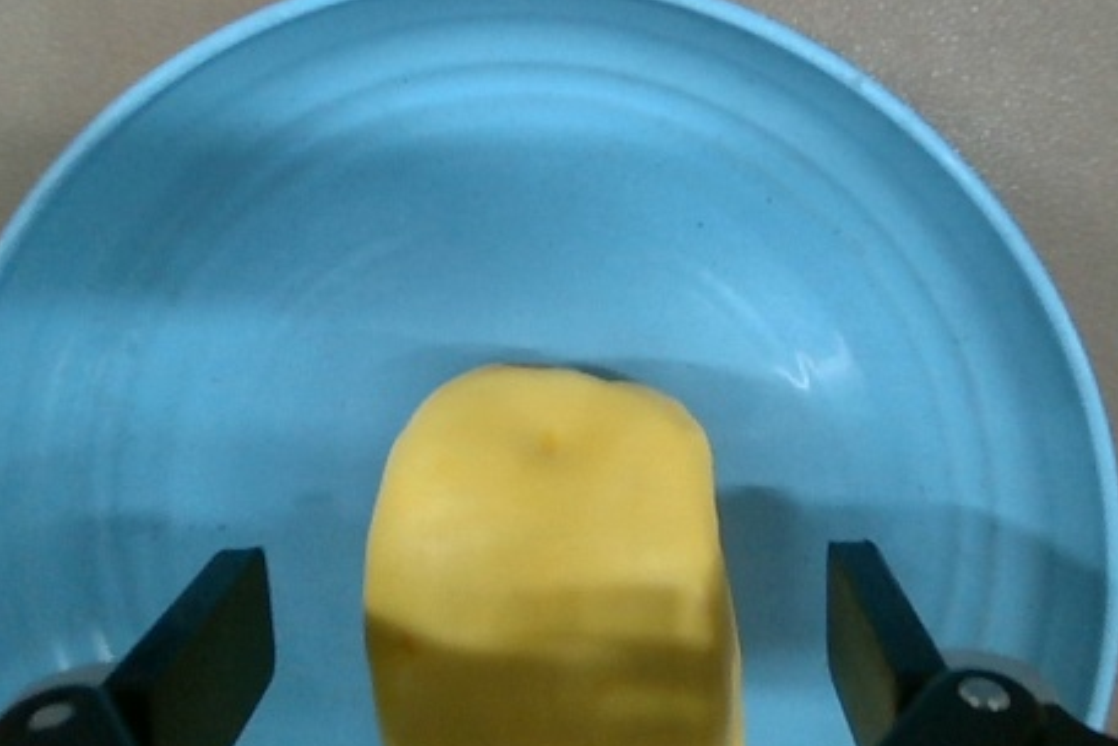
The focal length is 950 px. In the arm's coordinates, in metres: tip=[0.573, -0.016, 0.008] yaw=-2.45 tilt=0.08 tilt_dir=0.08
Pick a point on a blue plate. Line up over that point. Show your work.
Blue plate: at (415, 175)
Going straight down, the gripper lands at: (551, 580)
Gap right in the image ≈ -0.024 m
Gap up in the image ≈ 0.070 m
Image right, in the arm's axes = (cos(yaw), sin(yaw)) = (cos(-2.45), sin(-2.45)) = (-0.770, -0.638)
Image up, in the arm's axes = (-sin(yaw), cos(yaw)) = (0.638, -0.770)
Move = gap right × image right + gap up × image up = -0.024 × (-0.770, -0.638) + 0.070 × (0.638, -0.770) = (0.063, -0.039) m
Goal = tip + move = (0.573, -0.016) + (0.063, -0.039) = (0.636, -0.055) m
Distance to move = √(0.063² + (-0.039)²) = 0.074 m
Lined up already (within 0.02 m)? 0.074 ≥ 0.02, so no
